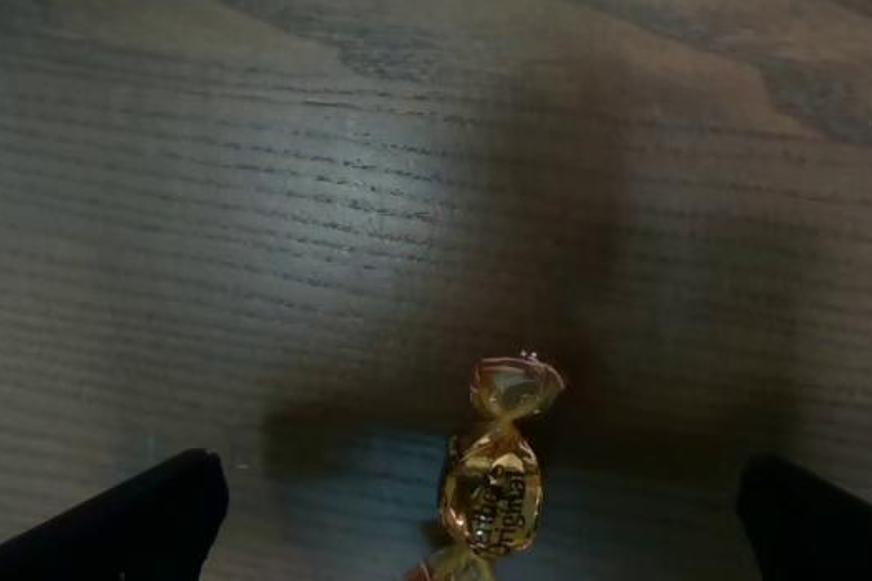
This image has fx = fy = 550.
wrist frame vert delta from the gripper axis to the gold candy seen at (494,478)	down: 0.6cm
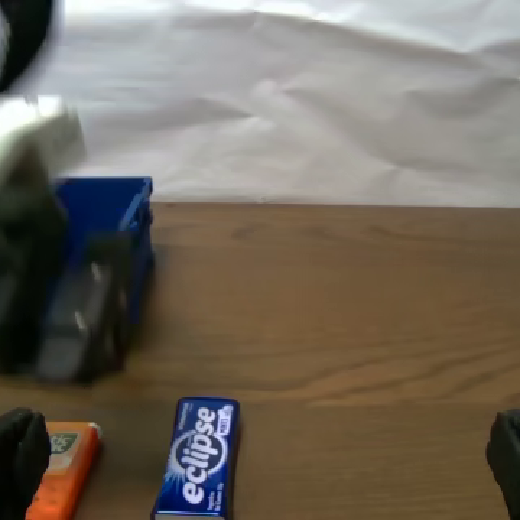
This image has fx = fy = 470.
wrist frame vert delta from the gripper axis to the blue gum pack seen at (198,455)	down: 14.4cm
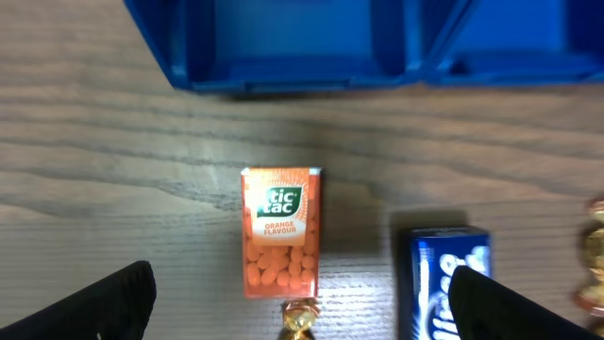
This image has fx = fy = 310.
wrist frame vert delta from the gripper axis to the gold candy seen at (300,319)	down: 6.3cm
